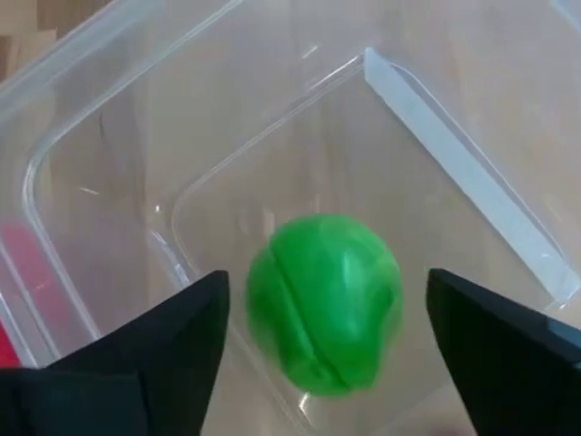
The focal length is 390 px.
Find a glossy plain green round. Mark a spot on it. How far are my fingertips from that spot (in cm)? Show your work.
Where the fingertips would meet: pixel (332, 286), depth: about 10.9 cm
Glossy plain green round: pixel (324, 298), depth: about 10.3 cm
Ahead = object depth - fingertip depth = 10.3 - 10.9 = -0.6 cm
Right of the fingertips: about -0.3 cm
Down from the fingertips: about 0.2 cm
Total distance = sqrt(ahead^2 + right^2 + down^2) = sqrt((-0.6)^2 + (-0.3)^2 + 0.2^2) = 0.7 cm
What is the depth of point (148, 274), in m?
0.161
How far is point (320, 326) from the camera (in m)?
0.102
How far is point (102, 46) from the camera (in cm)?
18.0
